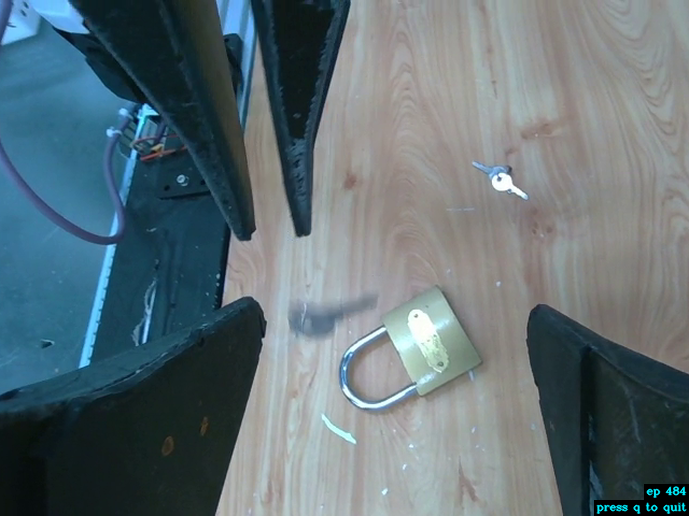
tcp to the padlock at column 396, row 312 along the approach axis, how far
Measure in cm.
approximately 10.7 cm

